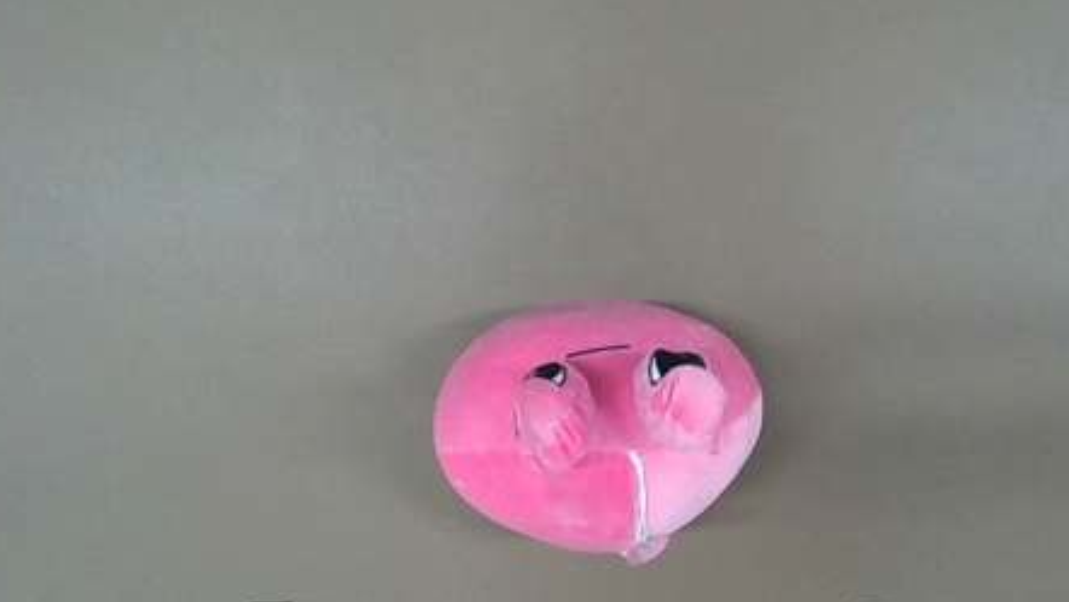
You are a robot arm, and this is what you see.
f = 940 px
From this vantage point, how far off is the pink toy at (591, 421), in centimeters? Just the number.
45.0
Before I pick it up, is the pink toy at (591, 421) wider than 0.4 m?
no
